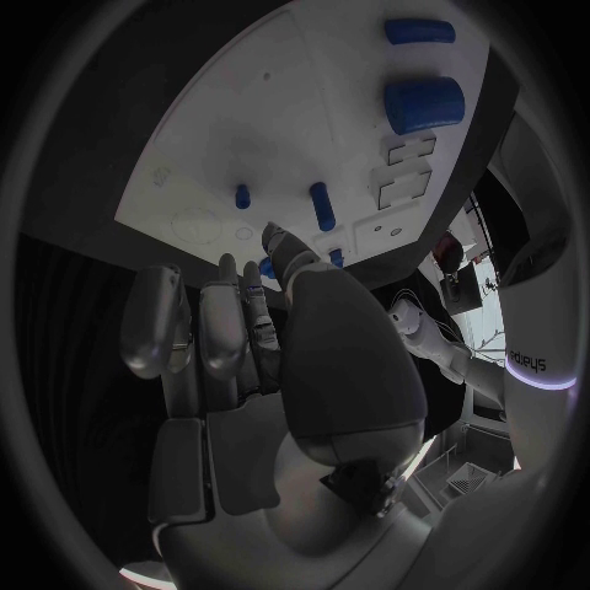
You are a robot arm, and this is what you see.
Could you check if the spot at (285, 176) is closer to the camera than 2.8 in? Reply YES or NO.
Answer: NO.
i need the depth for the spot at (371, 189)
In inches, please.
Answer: 6.8 in from the camera.
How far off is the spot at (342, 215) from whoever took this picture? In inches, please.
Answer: Roughly 8.3 in from the viewpoint.
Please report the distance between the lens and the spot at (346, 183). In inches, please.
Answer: 6.4 in, roughly.
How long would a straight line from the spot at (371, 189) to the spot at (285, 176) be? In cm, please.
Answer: I'd say 11.3 cm.
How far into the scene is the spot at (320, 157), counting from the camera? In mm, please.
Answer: The depth is 119 mm.
